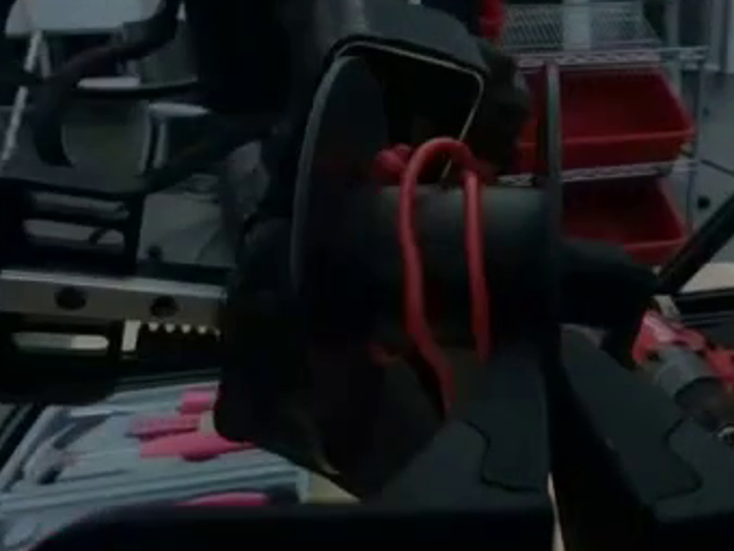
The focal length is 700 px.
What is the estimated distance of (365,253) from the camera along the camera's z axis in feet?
0.430

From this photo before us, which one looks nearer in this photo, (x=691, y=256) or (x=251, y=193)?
(x=251, y=193)

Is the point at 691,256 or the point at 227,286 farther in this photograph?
the point at 691,256

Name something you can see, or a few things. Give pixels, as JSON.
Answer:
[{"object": "cord", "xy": [476, 262]}]

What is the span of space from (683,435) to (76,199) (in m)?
0.149

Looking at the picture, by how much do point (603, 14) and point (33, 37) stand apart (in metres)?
3.813

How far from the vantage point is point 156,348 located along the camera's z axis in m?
0.191

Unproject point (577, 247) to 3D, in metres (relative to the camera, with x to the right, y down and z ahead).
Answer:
(0.067, -0.009, 0.214)

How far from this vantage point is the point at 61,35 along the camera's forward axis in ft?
15.297

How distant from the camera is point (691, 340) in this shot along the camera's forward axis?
1.739ft

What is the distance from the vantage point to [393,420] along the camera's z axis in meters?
0.144

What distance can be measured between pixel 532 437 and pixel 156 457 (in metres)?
0.496

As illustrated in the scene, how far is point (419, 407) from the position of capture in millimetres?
141

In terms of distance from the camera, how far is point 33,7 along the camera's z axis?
458.7 cm

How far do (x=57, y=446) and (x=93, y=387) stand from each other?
0.404m

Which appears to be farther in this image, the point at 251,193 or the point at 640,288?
the point at 251,193

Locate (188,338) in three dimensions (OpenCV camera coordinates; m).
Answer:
(-0.044, 0.016, 0.189)

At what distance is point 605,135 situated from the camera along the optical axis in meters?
2.018
